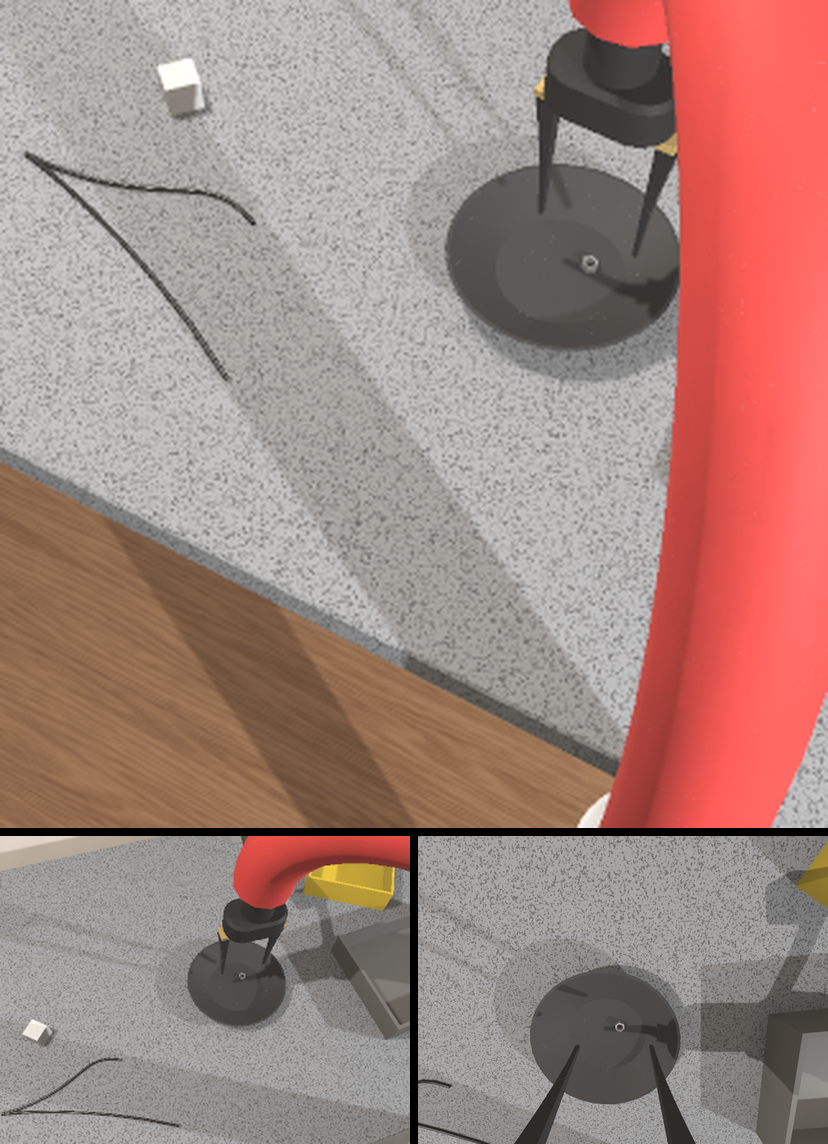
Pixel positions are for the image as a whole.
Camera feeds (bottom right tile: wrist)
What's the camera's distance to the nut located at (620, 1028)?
Roughly 21.8 cm
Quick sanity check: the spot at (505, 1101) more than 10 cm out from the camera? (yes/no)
Yes
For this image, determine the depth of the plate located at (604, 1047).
Roughly 22.7 cm
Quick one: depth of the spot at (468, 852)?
Roughly 17.7 cm
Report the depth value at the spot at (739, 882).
Roughly 18.2 cm
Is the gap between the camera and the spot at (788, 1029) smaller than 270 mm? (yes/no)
Yes
